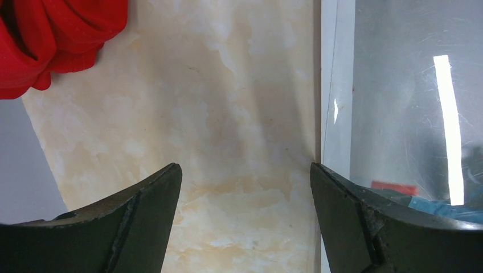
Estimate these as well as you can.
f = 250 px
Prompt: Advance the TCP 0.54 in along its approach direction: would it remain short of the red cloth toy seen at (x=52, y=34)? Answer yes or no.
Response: Yes.

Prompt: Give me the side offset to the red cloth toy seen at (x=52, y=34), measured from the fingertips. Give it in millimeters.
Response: Left: 93 mm.

